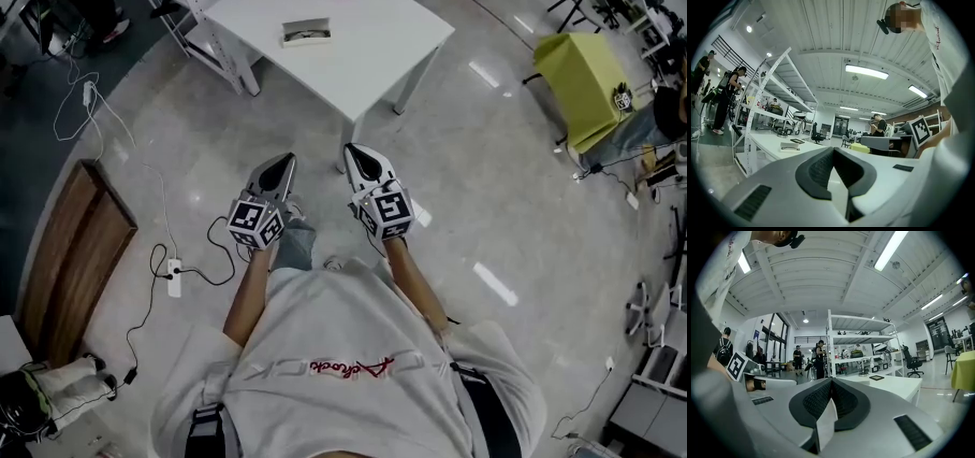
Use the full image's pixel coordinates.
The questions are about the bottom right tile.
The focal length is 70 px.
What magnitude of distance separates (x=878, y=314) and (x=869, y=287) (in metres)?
1.479

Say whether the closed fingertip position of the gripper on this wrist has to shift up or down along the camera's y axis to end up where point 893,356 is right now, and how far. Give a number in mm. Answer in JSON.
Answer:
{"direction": "down", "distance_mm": 221}

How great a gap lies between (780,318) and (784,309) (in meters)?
3.975

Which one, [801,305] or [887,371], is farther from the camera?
[801,305]

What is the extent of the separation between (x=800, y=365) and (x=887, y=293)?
4779mm

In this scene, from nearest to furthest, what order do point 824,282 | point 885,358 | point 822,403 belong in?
point 822,403 < point 885,358 < point 824,282

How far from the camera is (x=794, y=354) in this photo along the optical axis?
314.9 centimetres

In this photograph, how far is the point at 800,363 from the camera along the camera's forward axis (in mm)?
3235

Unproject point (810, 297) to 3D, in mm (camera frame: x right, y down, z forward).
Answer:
(-684, -1443, 1776)

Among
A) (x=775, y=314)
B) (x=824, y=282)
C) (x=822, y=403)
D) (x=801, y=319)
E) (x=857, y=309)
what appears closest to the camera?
(x=822, y=403)

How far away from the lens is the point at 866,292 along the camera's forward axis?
5.416 feet

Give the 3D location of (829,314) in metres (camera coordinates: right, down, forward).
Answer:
(-0.073, -0.546, 1.191)

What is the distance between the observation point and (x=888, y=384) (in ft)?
1.389

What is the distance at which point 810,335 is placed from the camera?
6.271 m

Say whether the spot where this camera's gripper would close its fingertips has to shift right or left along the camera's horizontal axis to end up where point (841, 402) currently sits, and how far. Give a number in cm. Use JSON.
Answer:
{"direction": "right", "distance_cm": 1.8}

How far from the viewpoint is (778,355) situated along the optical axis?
163.05 inches

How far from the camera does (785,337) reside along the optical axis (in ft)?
17.623

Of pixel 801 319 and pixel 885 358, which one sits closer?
pixel 885 358

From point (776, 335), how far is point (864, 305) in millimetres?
5640

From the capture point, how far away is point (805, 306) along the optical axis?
1.827 m

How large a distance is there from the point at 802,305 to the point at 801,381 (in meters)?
2.627

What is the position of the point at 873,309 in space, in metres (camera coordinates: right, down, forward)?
(1.706, -1.452, 2.422)

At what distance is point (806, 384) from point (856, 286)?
2.304 meters

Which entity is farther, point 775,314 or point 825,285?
point 775,314

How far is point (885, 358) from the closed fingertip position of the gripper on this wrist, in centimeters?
156.2

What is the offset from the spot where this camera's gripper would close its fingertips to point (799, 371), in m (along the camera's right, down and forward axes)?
(-1.755, 1.398, 3.042)

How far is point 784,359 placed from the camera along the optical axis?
4.924 meters
